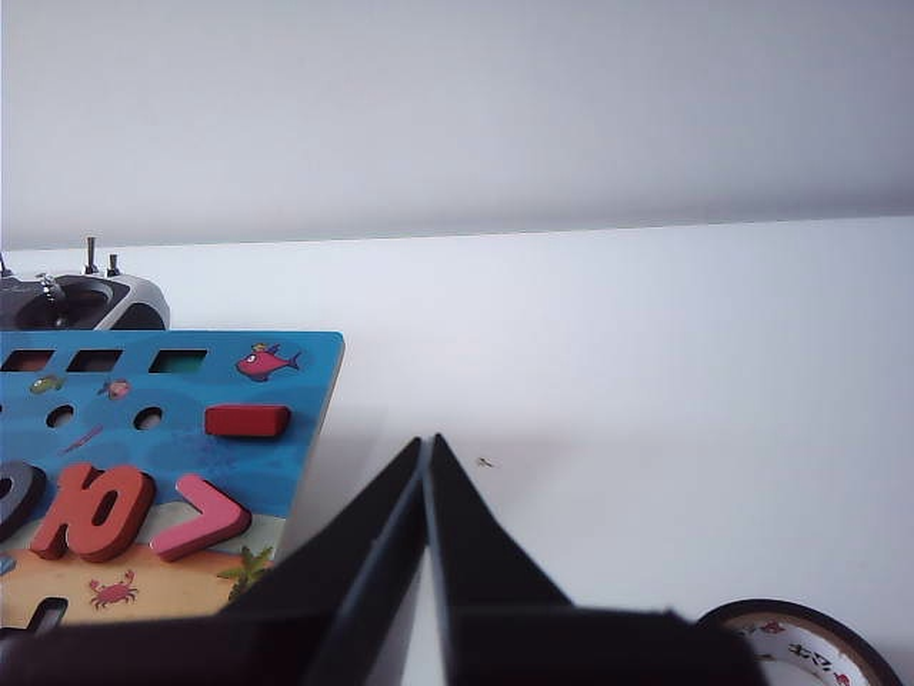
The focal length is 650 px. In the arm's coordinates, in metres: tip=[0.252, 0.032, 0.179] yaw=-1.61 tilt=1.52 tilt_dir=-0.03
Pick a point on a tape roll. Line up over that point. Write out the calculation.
Tape roll: pixel (786, 632)
Going straight down, the gripper lands: below the picture
Offset right in the picture ≈ 0.104 m
Offset up in the picture ≈ 0.033 m
Picture right, in the arm's axes = (cos(yaw), sin(yaw)) = (cos(-1.61), sin(-1.61)) = (-0.039, -0.999)
Picture up, in the arm's axes = (-sin(yaw), cos(yaw)) = (0.999, -0.039)
Move = offset right × picture right + offset up × picture up = 0.104 × (-0.039, -0.999) + 0.033 × (0.999, -0.039) = (0.029, -0.105) m
Goal = tip + move = (0.252, 0.032) + (0.029, -0.105) = (0.281, -0.073) m
Length of the move = √(0.029² + (-0.105)²) = 0.109 m
Lined up already (within 0.02 m)? 0.109 ≥ 0.02, so no
